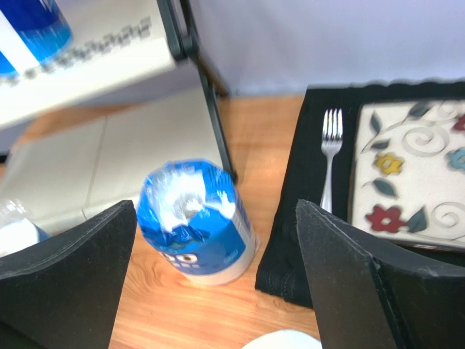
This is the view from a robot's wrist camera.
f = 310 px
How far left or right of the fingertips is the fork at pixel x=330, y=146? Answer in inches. About 6 in to the right.
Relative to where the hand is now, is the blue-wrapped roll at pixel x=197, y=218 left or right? Left, I think.
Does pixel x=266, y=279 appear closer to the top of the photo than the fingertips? No.
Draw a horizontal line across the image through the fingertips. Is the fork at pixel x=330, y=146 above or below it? The fork at pixel x=330, y=146 appears above the fingertips in the image.
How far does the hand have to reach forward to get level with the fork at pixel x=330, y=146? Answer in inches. About 9 in, forward only.
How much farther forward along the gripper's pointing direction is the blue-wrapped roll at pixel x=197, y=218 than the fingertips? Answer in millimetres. About 76 mm, forward only.
